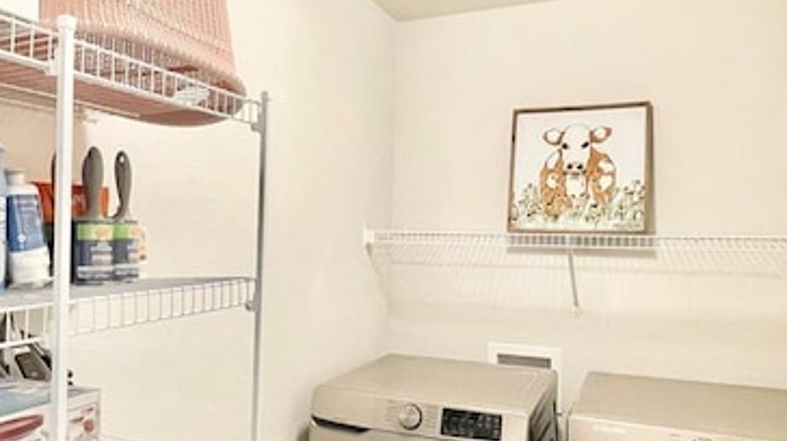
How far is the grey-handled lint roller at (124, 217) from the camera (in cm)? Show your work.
Edges: (125, 150), (124, 280)
Real span ≈ 21.8 cm
Apparent span = √((125 - 124)² + (280 - 150)²) = 130 px
Focal length ≈ 650 px
Depth = focal length × real span / apparent span = 650 × 21.8 / 130 = 109.0 cm
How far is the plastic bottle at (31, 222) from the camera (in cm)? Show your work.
Edges: (21, 172), (25, 287)
Real span ≈ 15.9 cm
Apparent span = √((25 - 21)² + (287 - 172)²) = 115 px
Depth = focal length × real span / apparent span = 650 × 15.9 / 115 = 89.9 cm
